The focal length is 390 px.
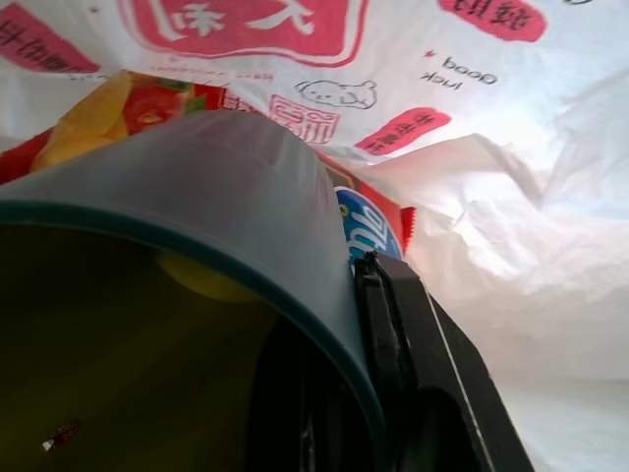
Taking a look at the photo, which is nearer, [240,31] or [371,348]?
[371,348]

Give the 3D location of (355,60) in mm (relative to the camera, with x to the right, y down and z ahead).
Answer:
(20, -75, 164)

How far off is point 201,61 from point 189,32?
0.014 m

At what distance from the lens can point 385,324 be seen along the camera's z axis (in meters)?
0.064

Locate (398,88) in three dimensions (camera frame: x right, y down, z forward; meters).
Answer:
(0.041, -0.067, 0.176)

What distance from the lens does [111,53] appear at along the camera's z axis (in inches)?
6.43

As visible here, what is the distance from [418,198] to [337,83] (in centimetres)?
8.7

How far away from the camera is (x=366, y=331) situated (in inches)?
2.51

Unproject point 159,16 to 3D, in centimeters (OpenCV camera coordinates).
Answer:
(-5.8, -8.6, 14.9)

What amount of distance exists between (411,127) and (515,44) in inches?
2.21

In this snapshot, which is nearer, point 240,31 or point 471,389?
point 471,389

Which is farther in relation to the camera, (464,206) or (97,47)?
(464,206)

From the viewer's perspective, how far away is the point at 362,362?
58mm

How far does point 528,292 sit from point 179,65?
223 mm

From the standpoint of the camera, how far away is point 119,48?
16.2 centimetres

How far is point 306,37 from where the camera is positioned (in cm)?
15.5

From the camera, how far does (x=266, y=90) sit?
7.21 inches

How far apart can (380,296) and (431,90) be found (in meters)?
0.137

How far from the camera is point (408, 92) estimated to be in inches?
6.93

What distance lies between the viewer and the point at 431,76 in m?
0.168

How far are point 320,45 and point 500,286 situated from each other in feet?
0.558

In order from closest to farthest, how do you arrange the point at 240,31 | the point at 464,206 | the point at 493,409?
the point at 493,409 → the point at 240,31 → the point at 464,206

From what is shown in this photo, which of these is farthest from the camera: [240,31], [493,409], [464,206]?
[464,206]
